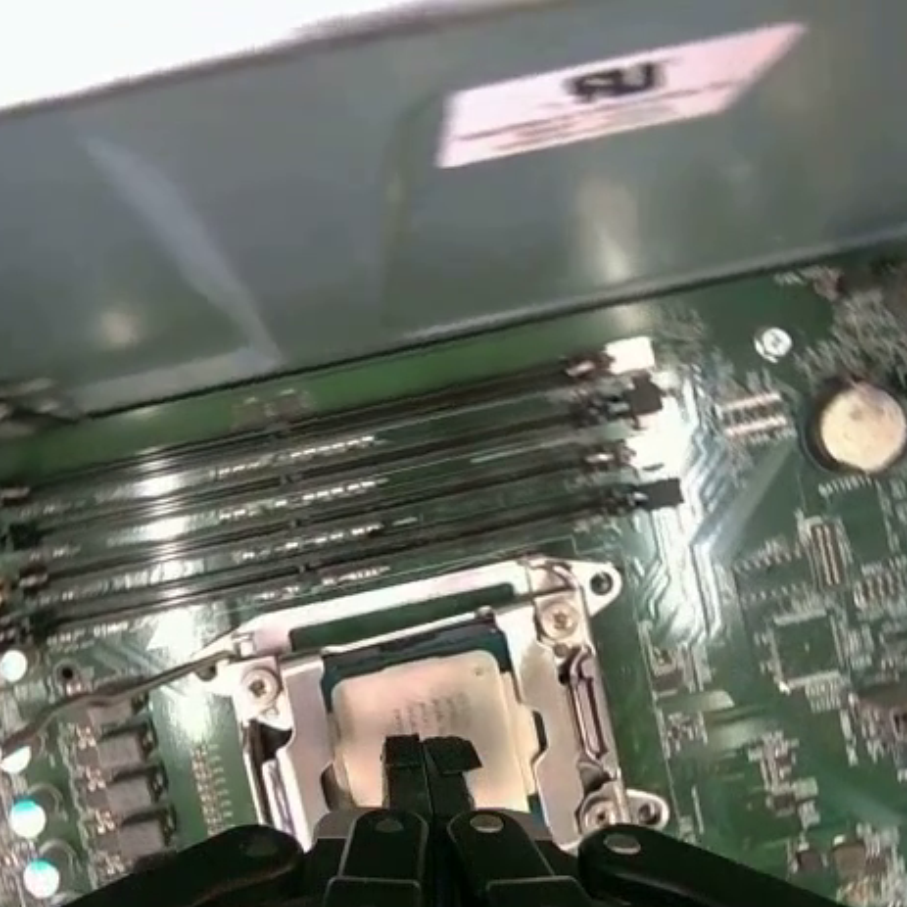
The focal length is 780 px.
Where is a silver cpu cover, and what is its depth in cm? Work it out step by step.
Pixel: (504, 676)
Edge pixels: (248, 763), (601, 691)
Apparent size = sqrt((601 - 248)^2 + (763 - 691)^2) = 360 px
Real size ≈ 8.2 cm
Depth = focal length * real size / apparent size = 780 * 8.2 / 360 = 17.8 cm
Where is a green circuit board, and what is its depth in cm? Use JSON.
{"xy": [804, 588], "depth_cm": 18.3}
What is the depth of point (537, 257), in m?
0.129
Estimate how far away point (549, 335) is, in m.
0.180
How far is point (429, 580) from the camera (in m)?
0.180
